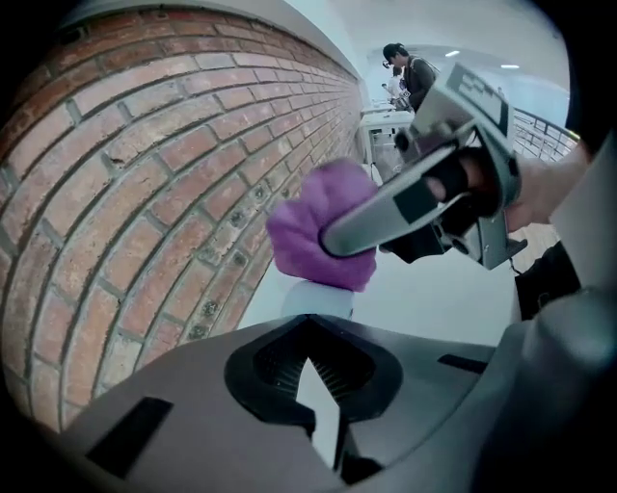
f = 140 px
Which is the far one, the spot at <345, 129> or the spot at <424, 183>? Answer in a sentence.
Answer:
The spot at <345, 129> is the more distant one.
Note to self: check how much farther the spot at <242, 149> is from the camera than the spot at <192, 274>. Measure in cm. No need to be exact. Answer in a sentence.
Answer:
I'd say 7 cm.
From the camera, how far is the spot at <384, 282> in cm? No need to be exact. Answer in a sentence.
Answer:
The camera is 29 cm from the spot at <384, 282>.
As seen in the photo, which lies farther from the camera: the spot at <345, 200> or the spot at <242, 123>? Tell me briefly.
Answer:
The spot at <242, 123>, I'd say.
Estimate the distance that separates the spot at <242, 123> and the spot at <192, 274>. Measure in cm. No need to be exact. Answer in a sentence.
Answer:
That's roughly 35 cm.
